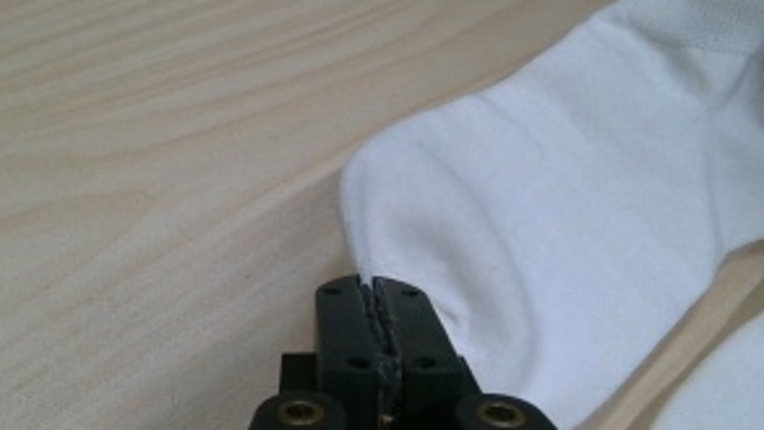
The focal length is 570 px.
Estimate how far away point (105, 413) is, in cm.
11.6
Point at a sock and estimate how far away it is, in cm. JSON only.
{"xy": [559, 199], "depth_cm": 15.1}
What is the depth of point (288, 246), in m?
0.145
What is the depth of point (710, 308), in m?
0.163
